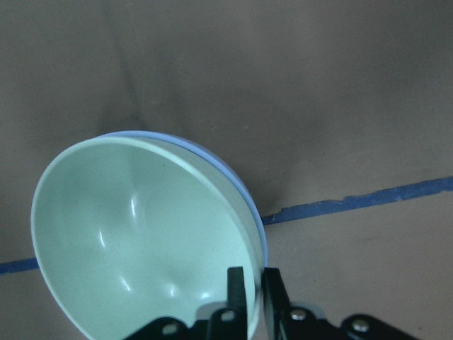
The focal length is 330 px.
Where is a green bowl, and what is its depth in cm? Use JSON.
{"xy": [134, 240], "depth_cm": 22.5}
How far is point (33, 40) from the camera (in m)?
0.21
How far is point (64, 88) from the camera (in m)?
0.22
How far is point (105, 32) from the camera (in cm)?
20.9
